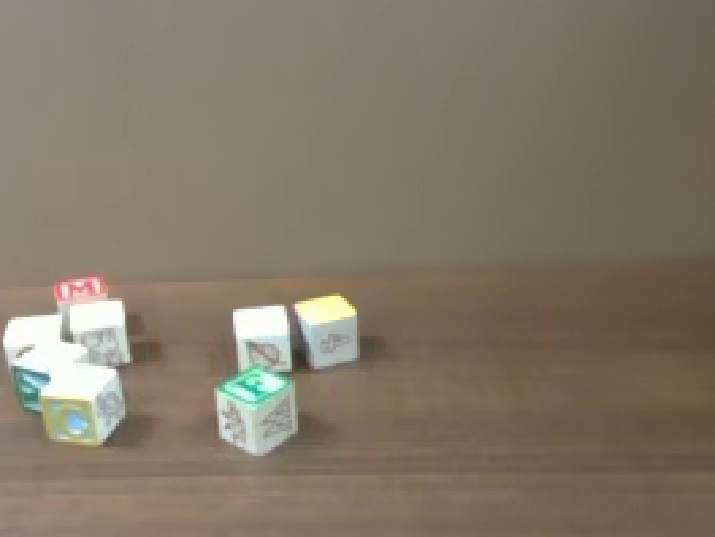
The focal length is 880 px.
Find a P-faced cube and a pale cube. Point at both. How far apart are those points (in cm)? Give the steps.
P-faced cube: pixel (255, 397), depth ≈ 43.3 cm
Pale cube: pixel (82, 394), depth ≈ 44.2 cm
Gap in the image plane ≈ 8.9 cm
Depth gap = 44.2 − 43.3 = 0.9 cm
Distance = √(gap in the image plane² + depth gap²) = √(8.9² + 0.9²) = 8.9 cm
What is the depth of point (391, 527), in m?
0.389
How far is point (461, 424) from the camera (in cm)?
46.1
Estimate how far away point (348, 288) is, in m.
0.616
